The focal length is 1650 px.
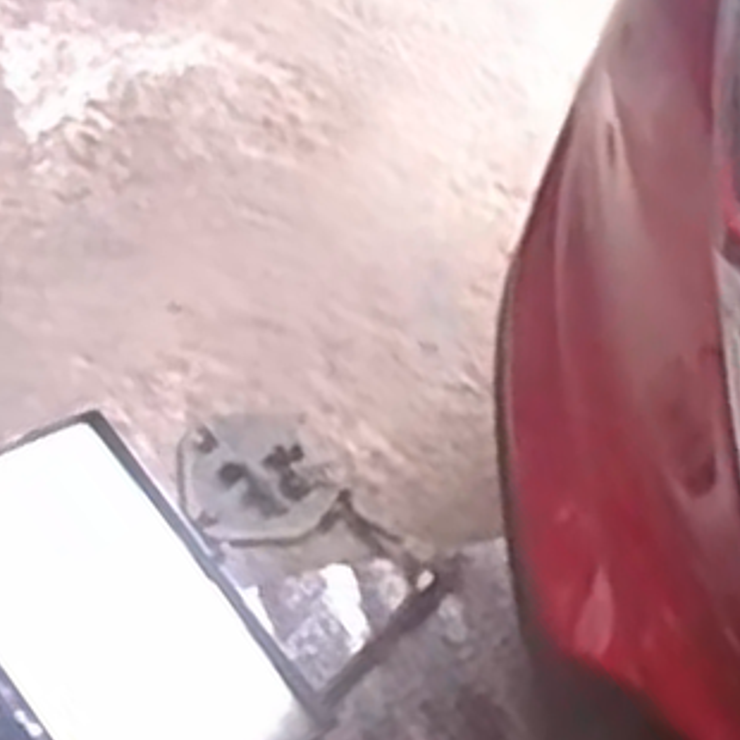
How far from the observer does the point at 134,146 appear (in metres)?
1.87

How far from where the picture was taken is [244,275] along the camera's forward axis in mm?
1809

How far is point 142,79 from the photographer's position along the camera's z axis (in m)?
1.94

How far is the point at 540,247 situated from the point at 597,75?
173mm

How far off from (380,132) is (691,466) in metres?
0.71

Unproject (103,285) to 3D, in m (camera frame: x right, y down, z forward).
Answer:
(-0.289, -0.092, 1.772)

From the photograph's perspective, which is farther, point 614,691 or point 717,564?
point 614,691

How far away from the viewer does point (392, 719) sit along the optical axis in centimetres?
155.2

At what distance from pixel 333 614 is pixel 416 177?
22.07 inches

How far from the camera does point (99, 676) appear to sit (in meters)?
1.50

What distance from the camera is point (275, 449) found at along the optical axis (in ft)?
5.56

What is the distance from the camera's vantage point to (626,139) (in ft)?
4.25

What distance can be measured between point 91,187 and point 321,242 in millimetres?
264

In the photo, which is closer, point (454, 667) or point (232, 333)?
point (454, 667)

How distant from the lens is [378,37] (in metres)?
2.03

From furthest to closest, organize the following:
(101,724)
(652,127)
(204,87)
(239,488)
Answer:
(204,87) → (239,488) → (101,724) → (652,127)

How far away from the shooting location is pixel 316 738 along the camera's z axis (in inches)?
60.12

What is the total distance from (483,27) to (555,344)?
2.483 feet

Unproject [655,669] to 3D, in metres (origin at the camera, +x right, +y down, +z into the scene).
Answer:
(0.233, 0.246, 1.389)

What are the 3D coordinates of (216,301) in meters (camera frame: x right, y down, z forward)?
(-0.168, -0.074, 1.790)

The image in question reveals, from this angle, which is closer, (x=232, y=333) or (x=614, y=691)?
(x=614, y=691)

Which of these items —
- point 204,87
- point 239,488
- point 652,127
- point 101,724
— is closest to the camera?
point 652,127

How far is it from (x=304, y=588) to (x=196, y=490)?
14.9 centimetres
